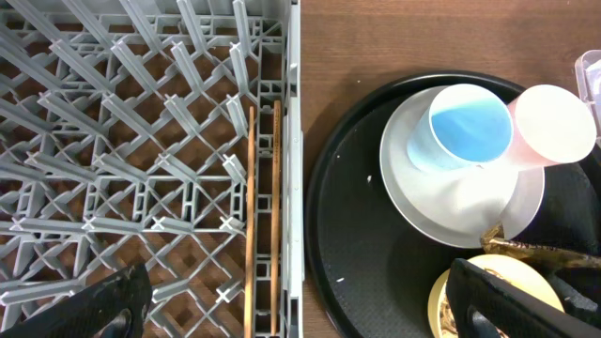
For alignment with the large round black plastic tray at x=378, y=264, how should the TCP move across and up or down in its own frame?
It's 0.083 m right and 0.161 m down in the gripper's frame.
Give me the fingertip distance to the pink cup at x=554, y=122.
Around 0.309 m to the pink cup at x=554, y=122.
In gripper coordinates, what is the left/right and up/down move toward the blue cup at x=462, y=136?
The sideways and vertical offset from the gripper's axis to the blue cup at x=462, y=136 is 0.164 m right and 0.033 m down.
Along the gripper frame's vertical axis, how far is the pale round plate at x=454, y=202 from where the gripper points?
The up/down offset of the pale round plate at x=454, y=202 from the tool axis, in the gripper's frame, is 0.113 m down.
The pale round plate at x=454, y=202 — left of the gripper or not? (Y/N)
N
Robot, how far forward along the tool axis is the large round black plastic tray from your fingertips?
Something like 0.176 m.
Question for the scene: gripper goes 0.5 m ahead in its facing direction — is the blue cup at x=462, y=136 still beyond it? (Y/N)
N
